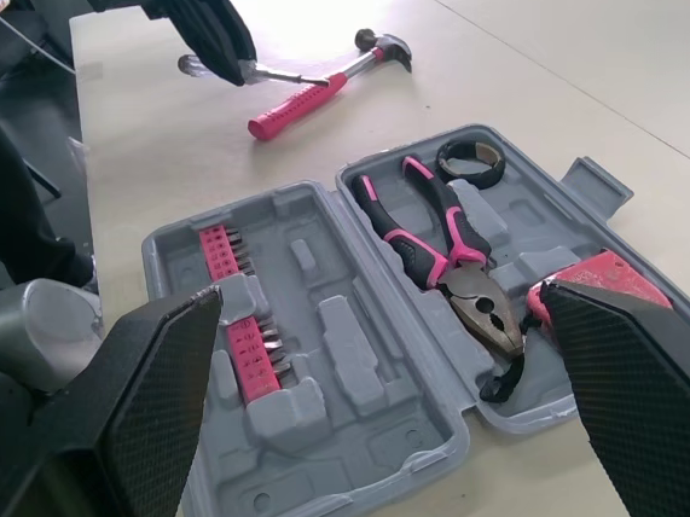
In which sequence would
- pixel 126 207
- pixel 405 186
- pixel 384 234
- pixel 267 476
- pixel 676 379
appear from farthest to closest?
pixel 126 207, pixel 405 186, pixel 384 234, pixel 267 476, pixel 676 379

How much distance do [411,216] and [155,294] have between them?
0.160m

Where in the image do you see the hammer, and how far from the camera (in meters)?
[312, 97], 0.412 meters

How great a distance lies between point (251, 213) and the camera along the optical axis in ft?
1.020

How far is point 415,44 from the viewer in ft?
1.599

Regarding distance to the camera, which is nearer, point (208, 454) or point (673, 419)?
point (673, 419)

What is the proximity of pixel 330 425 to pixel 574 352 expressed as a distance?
149 millimetres

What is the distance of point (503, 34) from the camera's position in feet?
1.587

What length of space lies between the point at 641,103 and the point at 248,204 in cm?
32.1

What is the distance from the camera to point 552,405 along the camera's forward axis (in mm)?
209

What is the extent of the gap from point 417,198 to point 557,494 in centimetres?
18.4

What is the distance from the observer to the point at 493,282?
0.831 ft

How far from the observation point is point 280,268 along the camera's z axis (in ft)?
0.938

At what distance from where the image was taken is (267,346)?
243mm

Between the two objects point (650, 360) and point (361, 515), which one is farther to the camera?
point (361, 515)

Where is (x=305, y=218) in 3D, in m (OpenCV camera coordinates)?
(-0.025, -0.026, 0.307)

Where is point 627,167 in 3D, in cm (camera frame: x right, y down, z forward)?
(19.7, -6.4, 33.3)

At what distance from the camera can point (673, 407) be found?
0.064 m
